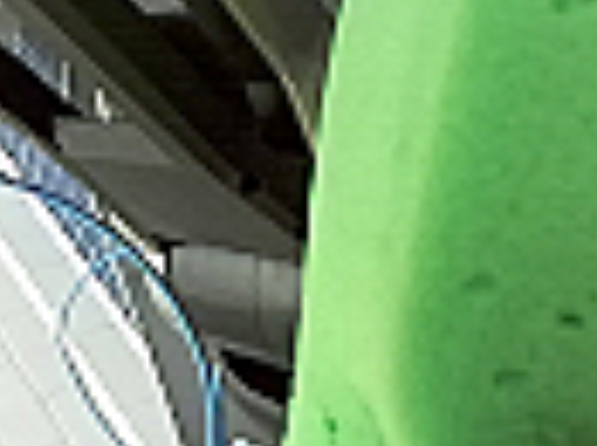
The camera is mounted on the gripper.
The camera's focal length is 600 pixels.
What's the distance from my viewpoint to pixel (30, 435)?
Roughly 111.8 cm
How far into the scene is pixel (72, 421), counting from the camera?
Roughly 115.2 cm
Guess how far pixel (37, 421) is from the lens.
Roughly 113.5 cm
How far from the camera would you say pixel (277, 312) is?
Roughly 29.3 cm
Checking: how far is pixel (257, 257) from my camera right now?
Roughly 28.9 cm
